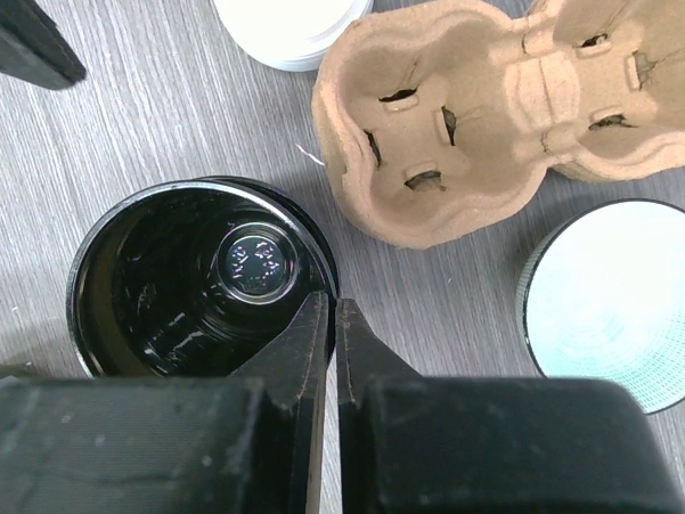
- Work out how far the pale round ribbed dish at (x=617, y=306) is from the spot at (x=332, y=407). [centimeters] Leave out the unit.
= 18.3
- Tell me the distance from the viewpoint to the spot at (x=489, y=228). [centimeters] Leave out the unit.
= 27.8
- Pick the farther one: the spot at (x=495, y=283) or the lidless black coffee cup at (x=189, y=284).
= spot at (x=495, y=283)
